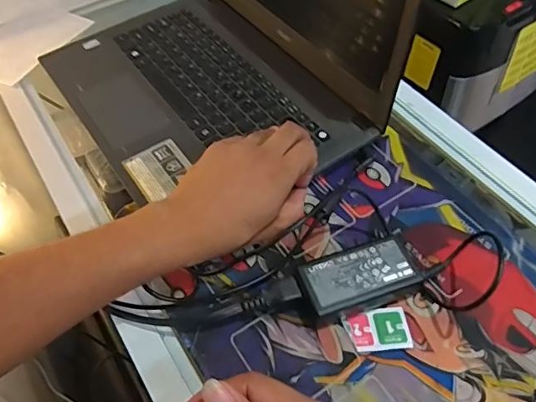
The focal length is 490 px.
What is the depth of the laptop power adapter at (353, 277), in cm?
40.4
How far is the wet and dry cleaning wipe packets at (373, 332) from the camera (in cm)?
39.0
